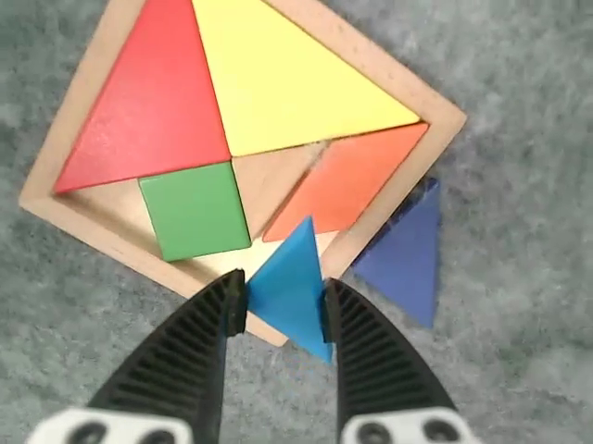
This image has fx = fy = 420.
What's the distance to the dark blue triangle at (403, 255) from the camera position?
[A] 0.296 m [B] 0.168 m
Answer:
[B] 0.168 m
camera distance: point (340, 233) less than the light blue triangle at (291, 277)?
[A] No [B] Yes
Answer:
[A] No
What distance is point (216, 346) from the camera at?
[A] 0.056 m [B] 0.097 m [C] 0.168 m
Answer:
[B] 0.097 m
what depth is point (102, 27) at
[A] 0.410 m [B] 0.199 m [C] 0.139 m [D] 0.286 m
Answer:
[C] 0.139 m
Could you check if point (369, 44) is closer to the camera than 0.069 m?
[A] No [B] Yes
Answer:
[A] No
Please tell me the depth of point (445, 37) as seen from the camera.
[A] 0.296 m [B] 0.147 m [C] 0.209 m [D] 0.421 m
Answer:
[B] 0.147 m
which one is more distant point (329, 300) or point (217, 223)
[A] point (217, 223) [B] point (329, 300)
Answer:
[A] point (217, 223)
